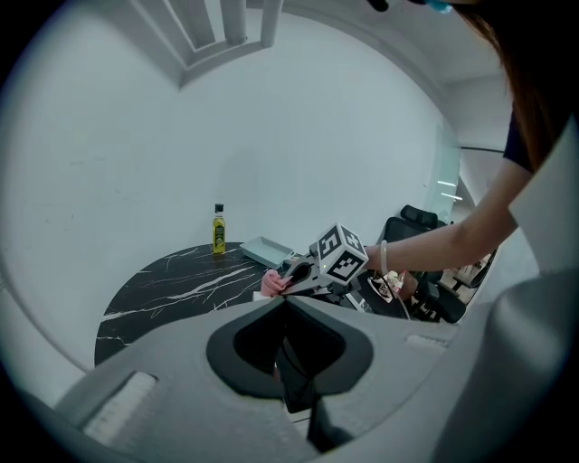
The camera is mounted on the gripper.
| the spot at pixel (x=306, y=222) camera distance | 0.961 metres |
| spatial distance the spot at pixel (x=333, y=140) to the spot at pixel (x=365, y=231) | 0.792 metres |
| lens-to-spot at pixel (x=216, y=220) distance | 0.511 metres |
